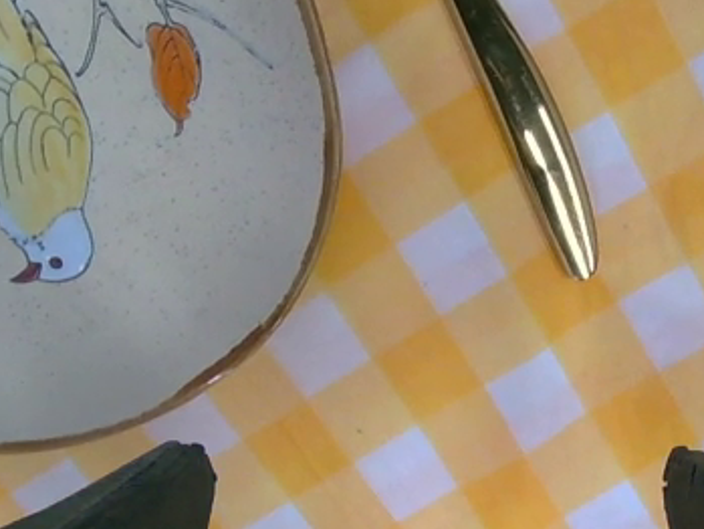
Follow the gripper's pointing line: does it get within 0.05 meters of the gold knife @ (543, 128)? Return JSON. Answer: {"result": true}
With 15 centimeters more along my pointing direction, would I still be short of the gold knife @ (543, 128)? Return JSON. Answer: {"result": false}
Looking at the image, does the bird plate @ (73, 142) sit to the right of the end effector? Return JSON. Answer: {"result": false}
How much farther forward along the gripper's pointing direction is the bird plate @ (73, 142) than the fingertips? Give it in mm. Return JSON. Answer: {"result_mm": 109}
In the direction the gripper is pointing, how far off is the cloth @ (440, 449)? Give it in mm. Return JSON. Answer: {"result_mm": 62}
